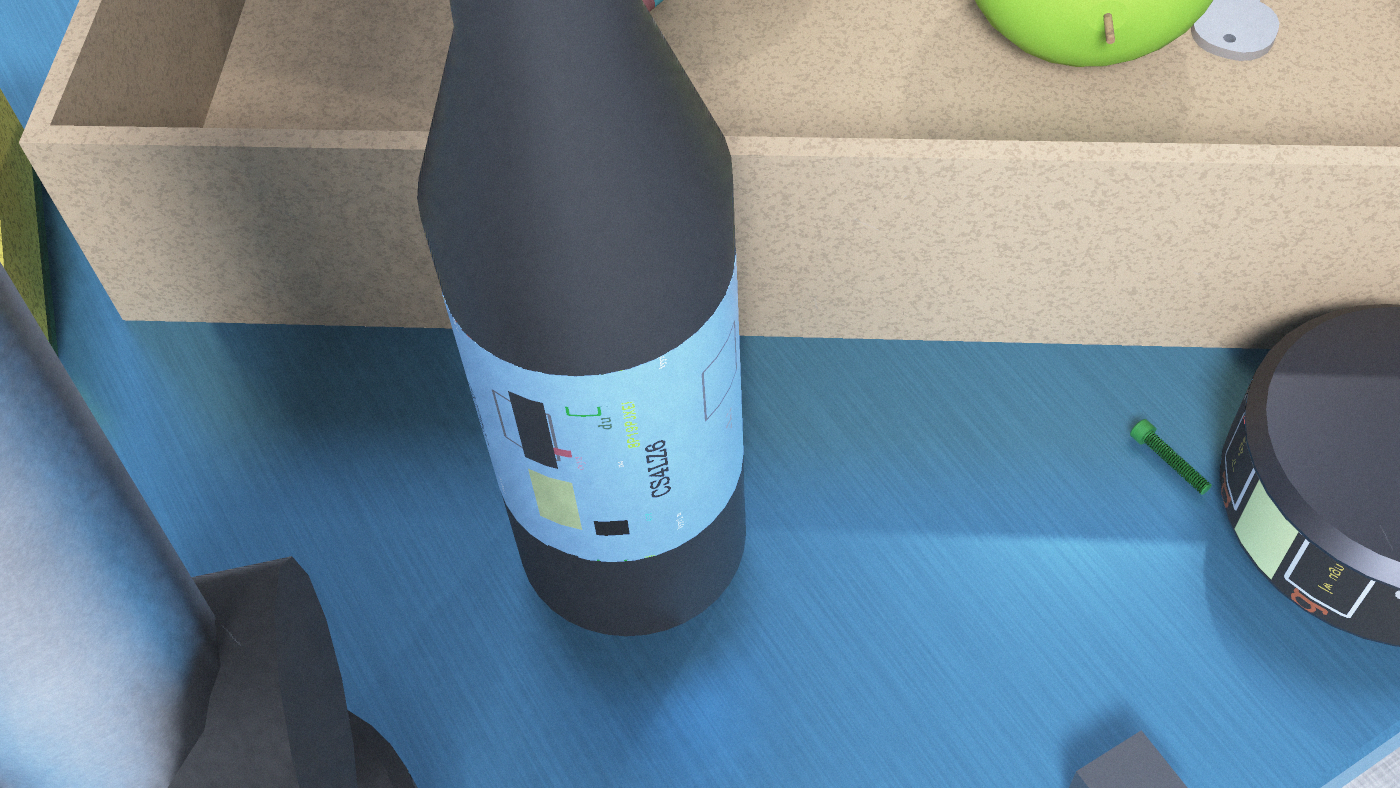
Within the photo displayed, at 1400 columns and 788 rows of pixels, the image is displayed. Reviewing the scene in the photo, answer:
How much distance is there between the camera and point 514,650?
1.266ft

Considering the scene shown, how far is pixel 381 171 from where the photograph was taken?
0.39 m

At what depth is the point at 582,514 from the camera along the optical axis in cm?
33.7

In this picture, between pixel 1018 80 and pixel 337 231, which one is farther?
pixel 1018 80

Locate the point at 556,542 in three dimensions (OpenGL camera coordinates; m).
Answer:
(-0.033, -0.034, -0.353)

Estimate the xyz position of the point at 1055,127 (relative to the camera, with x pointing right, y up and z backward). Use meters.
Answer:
(0.110, 0.083, -0.475)

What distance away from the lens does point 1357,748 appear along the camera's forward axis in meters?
0.36

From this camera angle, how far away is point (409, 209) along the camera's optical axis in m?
0.40

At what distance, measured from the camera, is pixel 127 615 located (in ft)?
0.72

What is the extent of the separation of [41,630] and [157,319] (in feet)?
0.85

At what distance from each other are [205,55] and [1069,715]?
13.13 inches

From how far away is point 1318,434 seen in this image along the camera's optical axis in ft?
1.22

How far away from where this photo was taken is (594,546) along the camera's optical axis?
348 millimetres

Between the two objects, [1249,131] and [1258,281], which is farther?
[1249,131]

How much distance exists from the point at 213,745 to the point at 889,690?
0.589 ft

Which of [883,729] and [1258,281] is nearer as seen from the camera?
[883,729]

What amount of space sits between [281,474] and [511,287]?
17.1cm
